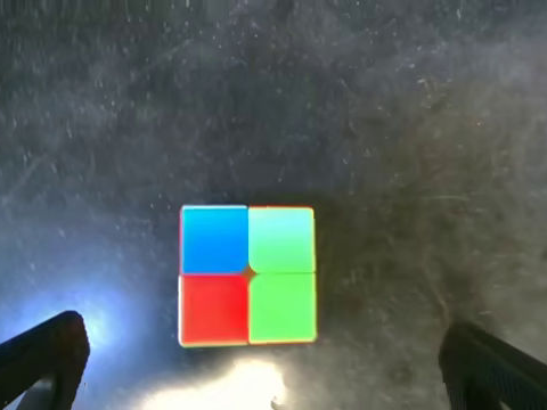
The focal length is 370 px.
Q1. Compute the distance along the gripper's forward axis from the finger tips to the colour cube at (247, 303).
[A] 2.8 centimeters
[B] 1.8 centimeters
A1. [A] 2.8 centimeters

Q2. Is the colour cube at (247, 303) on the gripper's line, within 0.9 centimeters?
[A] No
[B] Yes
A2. [A] No

